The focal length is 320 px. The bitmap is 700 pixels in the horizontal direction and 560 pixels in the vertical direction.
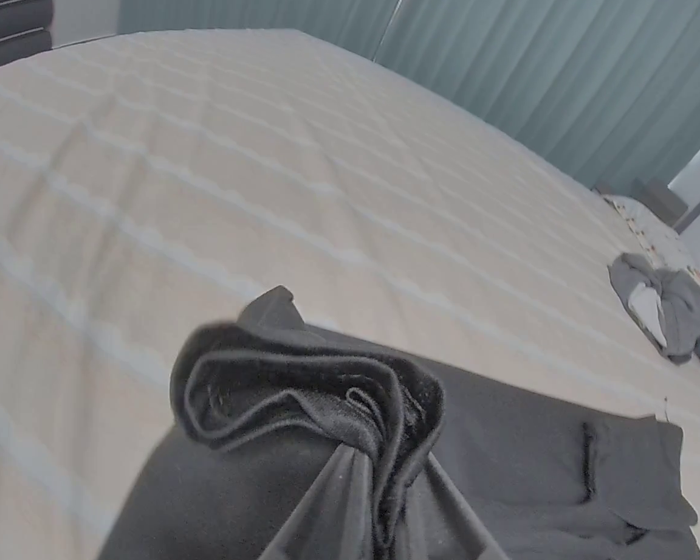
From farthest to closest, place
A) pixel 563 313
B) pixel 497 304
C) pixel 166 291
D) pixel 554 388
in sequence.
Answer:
pixel 563 313 → pixel 497 304 → pixel 554 388 → pixel 166 291

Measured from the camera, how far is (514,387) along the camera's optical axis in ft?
0.719

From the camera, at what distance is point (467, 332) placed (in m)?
0.253

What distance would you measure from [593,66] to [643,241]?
86.1 cm

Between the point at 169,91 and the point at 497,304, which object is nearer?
the point at 497,304

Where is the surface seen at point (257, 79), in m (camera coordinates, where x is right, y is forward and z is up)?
(-0.165, 0.481, 0.341)

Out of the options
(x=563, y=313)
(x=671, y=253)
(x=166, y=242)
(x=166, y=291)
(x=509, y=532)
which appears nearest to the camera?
(x=509, y=532)

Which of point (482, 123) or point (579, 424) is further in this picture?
point (482, 123)

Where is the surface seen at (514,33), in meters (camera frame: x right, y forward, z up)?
(0.697, 1.046, 1.094)

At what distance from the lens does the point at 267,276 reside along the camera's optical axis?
222 mm

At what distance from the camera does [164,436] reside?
0.428ft

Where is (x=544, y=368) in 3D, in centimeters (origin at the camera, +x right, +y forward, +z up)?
(17.9, 25.4, -8.3)

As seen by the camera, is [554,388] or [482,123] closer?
[554,388]

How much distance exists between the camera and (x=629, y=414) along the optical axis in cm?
25.3

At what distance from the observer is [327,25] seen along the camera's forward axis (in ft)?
4.044

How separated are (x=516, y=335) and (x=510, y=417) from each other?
0.098 meters

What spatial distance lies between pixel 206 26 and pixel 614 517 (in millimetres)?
2164

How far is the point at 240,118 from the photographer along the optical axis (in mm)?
363

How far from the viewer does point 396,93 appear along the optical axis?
0.785m

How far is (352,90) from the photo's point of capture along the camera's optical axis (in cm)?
63.3

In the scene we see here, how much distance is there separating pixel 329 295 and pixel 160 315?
4.46 inches

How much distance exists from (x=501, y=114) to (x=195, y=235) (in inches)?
61.30

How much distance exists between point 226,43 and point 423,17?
99.1 cm
